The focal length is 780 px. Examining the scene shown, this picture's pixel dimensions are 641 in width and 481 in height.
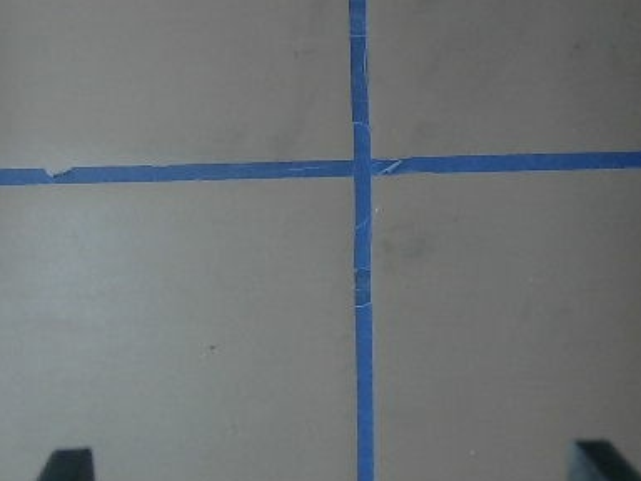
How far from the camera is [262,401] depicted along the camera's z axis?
485 mm

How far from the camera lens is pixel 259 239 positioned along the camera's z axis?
0.465 metres

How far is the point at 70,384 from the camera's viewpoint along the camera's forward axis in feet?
1.581

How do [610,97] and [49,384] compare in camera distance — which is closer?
[610,97]

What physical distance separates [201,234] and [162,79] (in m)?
0.095

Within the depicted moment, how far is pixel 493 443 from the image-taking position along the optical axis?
19.37 inches

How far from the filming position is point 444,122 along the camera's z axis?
1.486ft

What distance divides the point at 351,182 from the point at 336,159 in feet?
0.054

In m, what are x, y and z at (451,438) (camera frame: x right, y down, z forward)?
(0.079, 0.120, 0.491)

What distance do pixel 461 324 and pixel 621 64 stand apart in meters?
0.176

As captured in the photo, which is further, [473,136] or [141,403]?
[141,403]

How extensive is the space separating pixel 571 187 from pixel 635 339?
100 millimetres

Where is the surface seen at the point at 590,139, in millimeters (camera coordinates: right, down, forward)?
(155, -59, 456)

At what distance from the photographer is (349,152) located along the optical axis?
45.5cm

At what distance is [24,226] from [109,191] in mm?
57

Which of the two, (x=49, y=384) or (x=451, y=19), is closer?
(x=451, y=19)

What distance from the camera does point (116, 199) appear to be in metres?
0.459

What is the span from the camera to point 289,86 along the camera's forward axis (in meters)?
0.447

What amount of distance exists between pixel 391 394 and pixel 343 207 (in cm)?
11.9

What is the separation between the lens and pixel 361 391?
0.485 meters

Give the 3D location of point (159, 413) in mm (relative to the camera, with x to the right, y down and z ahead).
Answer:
(-100, 107, 486)
